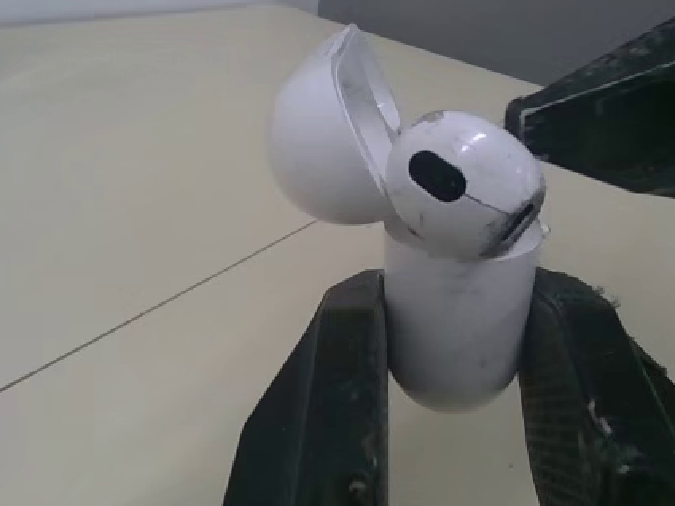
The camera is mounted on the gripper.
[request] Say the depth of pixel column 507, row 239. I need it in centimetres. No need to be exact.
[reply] 7 cm
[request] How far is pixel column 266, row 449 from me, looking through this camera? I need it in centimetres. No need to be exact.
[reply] 6 cm
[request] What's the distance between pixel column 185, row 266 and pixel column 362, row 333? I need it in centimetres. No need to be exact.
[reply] 23 cm
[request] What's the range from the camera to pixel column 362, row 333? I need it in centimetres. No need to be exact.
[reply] 7 cm
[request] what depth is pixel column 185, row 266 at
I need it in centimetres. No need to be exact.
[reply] 29 cm
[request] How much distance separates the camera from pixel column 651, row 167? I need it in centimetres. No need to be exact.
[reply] 8 cm
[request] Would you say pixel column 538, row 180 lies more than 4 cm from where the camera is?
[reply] yes
